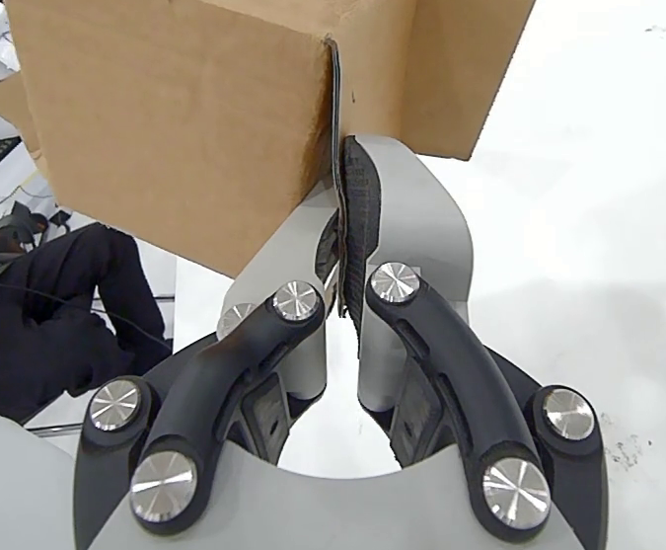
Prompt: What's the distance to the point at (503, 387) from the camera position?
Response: Approximately 7.3 cm

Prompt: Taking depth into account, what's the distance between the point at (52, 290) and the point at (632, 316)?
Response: Approximately 112.1 cm

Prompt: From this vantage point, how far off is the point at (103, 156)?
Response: Approximately 11.7 cm

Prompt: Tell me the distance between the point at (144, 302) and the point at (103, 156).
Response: Approximately 108.2 cm

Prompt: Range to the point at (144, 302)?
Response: Approximately 113.0 cm

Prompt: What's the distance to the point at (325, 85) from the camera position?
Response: Approximately 8.7 cm

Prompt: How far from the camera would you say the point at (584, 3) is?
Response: Approximately 32.5 cm

